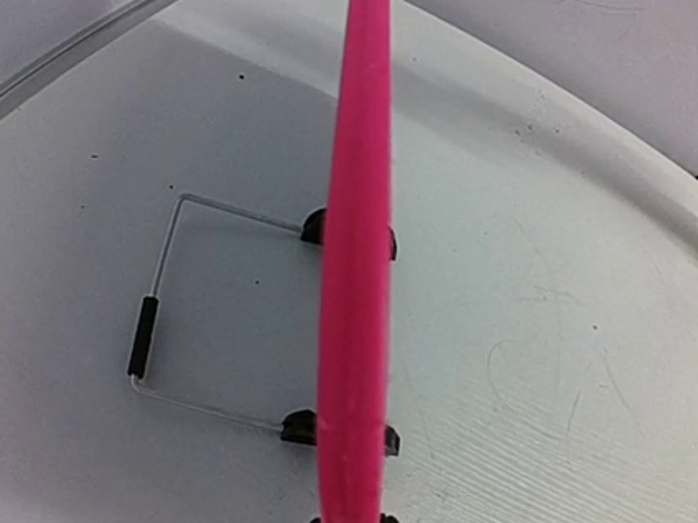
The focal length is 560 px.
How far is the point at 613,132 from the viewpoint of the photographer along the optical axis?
2.193 feet

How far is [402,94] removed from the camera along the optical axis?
0.57 meters

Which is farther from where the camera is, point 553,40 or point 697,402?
point 553,40

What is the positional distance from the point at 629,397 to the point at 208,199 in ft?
1.27

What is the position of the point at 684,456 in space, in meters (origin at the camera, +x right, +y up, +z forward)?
(0.292, -0.172, 0.410)

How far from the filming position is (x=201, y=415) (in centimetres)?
33.2

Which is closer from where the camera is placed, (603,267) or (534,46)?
(603,267)

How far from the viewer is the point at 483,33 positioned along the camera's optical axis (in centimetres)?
71.6

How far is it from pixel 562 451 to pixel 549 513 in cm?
5.1

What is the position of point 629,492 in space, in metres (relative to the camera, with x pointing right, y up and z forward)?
(0.220, -0.183, 0.378)

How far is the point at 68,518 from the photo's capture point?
27.2 cm

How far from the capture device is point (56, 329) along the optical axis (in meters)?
0.33

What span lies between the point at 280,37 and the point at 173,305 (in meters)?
0.35

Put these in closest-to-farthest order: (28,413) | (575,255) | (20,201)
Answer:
(28,413) < (20,201) < (575,255)

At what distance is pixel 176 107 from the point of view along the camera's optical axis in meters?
0.47

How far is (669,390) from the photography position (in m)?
0.45

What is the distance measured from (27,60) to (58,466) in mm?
392

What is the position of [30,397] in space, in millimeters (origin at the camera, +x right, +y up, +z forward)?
(-198, -85, 304)

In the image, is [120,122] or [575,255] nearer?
[120,122]

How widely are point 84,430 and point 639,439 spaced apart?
1.372 feet

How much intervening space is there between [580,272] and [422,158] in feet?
0.61

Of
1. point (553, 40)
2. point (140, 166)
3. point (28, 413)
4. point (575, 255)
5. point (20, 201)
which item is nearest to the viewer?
point (28, 413)

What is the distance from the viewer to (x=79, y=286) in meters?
0.35
